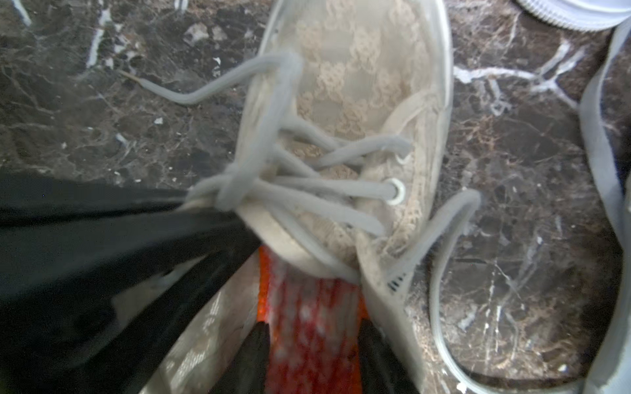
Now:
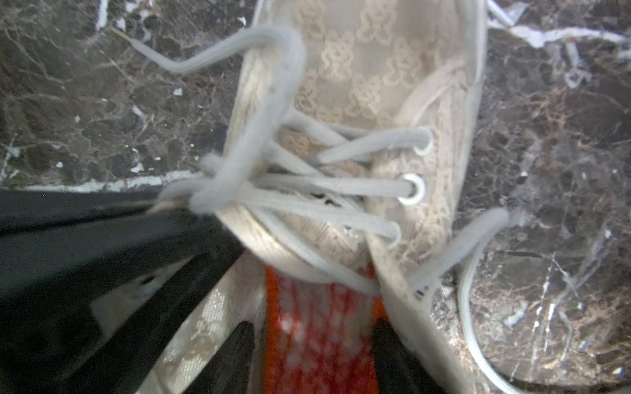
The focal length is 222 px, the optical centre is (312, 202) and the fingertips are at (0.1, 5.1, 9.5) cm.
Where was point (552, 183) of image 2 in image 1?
[489, 196]
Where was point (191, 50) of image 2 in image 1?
[171, 84]
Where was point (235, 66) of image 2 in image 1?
[211, 99]
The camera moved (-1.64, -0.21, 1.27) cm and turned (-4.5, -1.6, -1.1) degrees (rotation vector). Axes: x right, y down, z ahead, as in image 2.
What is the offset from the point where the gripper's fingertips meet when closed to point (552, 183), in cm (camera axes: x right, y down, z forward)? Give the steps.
Match in image 1: (489, 196)
Lens distortion: small
Corrected for the turn = (489, 196) rotated by (4.5, 1.6, 1.1) degrees = (501, 182)
Disparity in x = 501 - 552 = -51 px
Pixels from centre = 501 - 312 = 189 px
Depth = (focal length × move right - pixels from centre × move ahead) / disparity = (222 × (-1.64) - 189 × 1.27) / (-51) = (-364.08 - 240.03) / (-51) = -604.11 / (-51) = 11.8 cm
Right of the camera ≈ 12.9 cm
Down from the camera ≈ -0.9 cm
Offset = (right, down, depth) - fingertips = (12.9, -0.9, 11.8) - (0.1, 5.1, 9.5) = (12.8, -6.0, 2.3) cm
Would closing now pinch that exact spot? no
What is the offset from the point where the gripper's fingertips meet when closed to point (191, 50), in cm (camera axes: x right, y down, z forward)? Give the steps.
Match in image 1: (171, 84)
Lens distortion: small
Corrected for the turn = (171, 84) rotated by (4.5, 1.6, 1.1) degrees = (176, 60)
Disparity in x = 176 - 191 = -15 px
Pixels from centre = 176 - 312 = -136 px
Depth = (focal length × move right - pixels from centre × move ahead) / disparity = (222 × (-1.64) - (-136) × 1.27) / (-15) = (-364.08 - (-172.72)) / (-15) = -191.36 / (-15) = 12.8 cm
Right of the camera ≈ -7.0 cm
Down from the camera ≈ -8.3 cm
Offset = (right, down, depth) - fingertips = (-7.0, -8.3, 12.8) - (0.1, 5.1, 9.5) = (-7.1, -13.4, 3.3) cm
Would closing now pinch that exact spot? no
